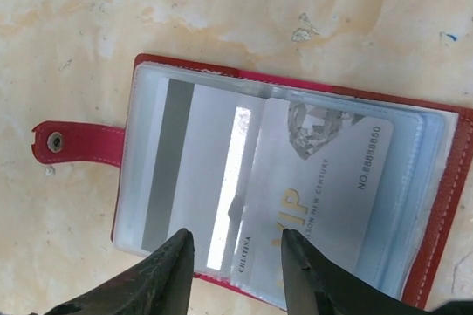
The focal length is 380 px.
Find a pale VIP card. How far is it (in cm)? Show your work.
Position in the image: (321, 146)
Edges: (247, 195), (369, 220)
Apparent span = √((369 - 247)² + (220 - 195)²) = 125 px
True span ≈ 5.3 cm
Distance = focal length · true span / apparent span = 380 · 5.3 / 125 = 16.1 cm
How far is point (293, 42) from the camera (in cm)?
16.5
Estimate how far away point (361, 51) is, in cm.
15.5
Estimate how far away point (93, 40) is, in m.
0.208
